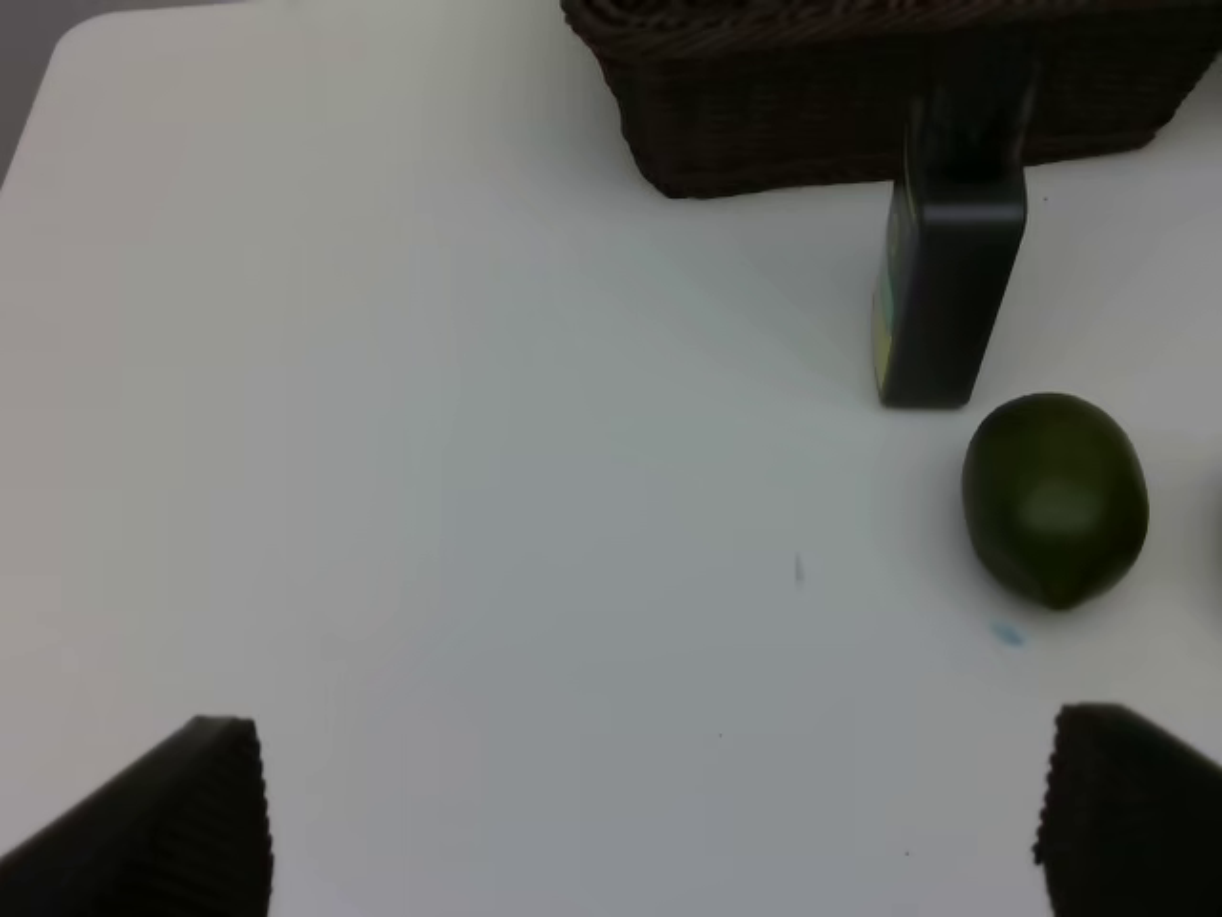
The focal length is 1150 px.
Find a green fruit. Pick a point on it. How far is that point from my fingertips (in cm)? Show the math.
Where the fingertips would meet: pixel (653, 748), depth ≈ 12.4 cm
Green fruit: pixel (1054, 482), depth ≈ 37.1 cm
Ahead = object depth - fingertip depth = 37.1 - 12.4 = 24.7 cm
Right of the fingertips ≈ 13.4 cm
Down from the fingertips ≈ -2.5 cm
Total distance = sqrt(ahead^2 + right^2 + down^2) = sqrt(24.7^2 + 13.4^2 + (-2.5)^2) = 28.2 cm
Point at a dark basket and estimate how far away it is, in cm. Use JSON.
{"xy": [745, 96], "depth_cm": 46.1}
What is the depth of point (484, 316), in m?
0.483
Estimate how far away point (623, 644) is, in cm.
39.4
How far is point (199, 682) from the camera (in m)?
0.392
